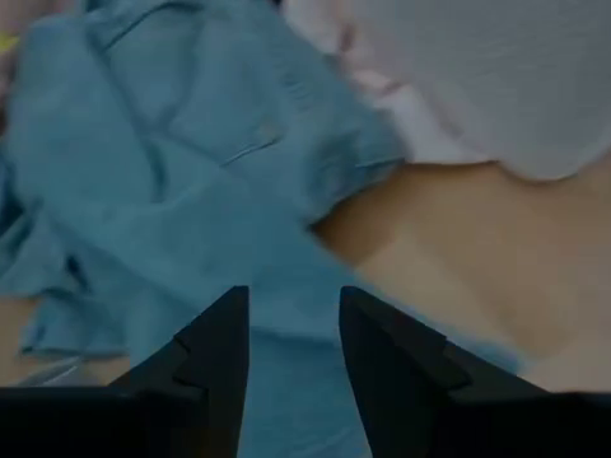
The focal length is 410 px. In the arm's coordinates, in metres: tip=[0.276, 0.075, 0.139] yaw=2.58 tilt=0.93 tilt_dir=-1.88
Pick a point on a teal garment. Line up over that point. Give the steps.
Teal garment: pixel (191, 140)
Going straight down, the gripper lands at: (355, 391)
Gap right in the image ≈ -0.081 m
Gap up in the image ≈ 0.148 m
Image right, in the arm's axes = (cos(yaw), sin(yaw)) = (cos(2.58), sin(2.58)) = (-0.846, 0.533)
Image up, in the arm's axes = (-sin(yaw), cos(yaw)) = (-0.533, -0.846)
Move = gap right * image right + gap up * image up = -0.081 * (-0.846, 0.533) + 0.148 * (-0.533, -0.846) = (-0.010, -0.168) m
Target = tip + move = (0.276, 0.075) + (-0.010, -0.168) = (0.266, -0.093) m
Distance to move = sqrt((-0.010)^2 + (-0.168)^2) = 0.168 m
Lined up already (within 0.02 m)? 0.168 >= 0.02, so no
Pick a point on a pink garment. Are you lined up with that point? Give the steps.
Pink garment: pixel (318, 18)
Going straight down, the gripper lands at: (355, 391)
Gap right in the image ≈ 0.009 m (as if seen from straight overhead; perspective puts the point's pixel left of the landing spot)
Gap up in the image ≈ 0.249 m
Image right, in the arm's axes = (cos(yaw), sin(yaw)) = (cos(2.58), sin(2.58)) = (-0.846, 0.533)
Image up, in the arm's axes = (-sin(yaw), cos(yaw)) = (-0.533, -0.846)
Move = gap right * image right + gap up * image up = 0.009 * (-0.846, 0.533) + 0.249 * (-0.533, -0.846) = (-0.140, -0.206) m
Target = tip + move = (0.276, 0.075) + (-0.140, -0.206) = (0.136, -0.131) m
Distance to move = sqrt((-0.140)^2 + (-0.206)^2) = 0.249 m
Lined up (within 0.02 m)? 0.249 >= 0.02, so no
